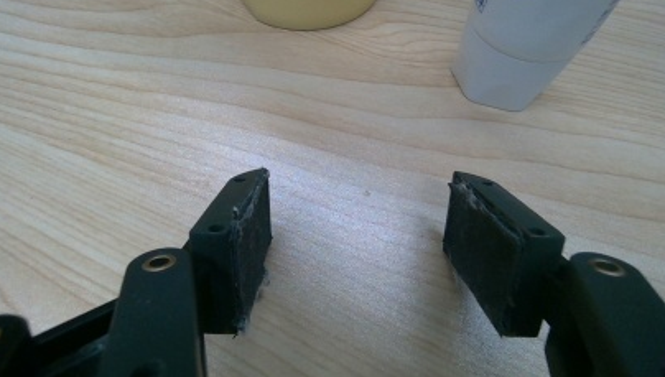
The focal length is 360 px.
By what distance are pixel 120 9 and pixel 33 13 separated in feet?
0.12

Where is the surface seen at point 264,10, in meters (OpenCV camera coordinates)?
(-0.028, -0.074, 0.148)

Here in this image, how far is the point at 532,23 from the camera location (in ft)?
0.33

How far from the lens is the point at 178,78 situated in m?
0.14

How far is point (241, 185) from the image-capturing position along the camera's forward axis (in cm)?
8.4

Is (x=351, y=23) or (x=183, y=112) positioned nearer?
(x=183, y=112)

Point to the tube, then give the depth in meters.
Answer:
[532,40], 0.105 meters

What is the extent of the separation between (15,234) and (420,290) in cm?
12.3

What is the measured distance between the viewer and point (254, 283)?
79mm

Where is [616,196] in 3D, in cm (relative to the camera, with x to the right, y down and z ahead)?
(9.3, 0.3, 11.7)

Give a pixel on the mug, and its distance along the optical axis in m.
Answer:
[308, 7], 0.142 m

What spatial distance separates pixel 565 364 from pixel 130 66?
0.17 m

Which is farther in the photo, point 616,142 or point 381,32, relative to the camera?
point 381,32

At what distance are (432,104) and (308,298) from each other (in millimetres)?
84

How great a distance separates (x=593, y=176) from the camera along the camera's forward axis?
0.396 feet

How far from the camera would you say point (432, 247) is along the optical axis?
0.11 m

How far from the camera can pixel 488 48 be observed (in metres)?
0.12

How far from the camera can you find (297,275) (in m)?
0.10
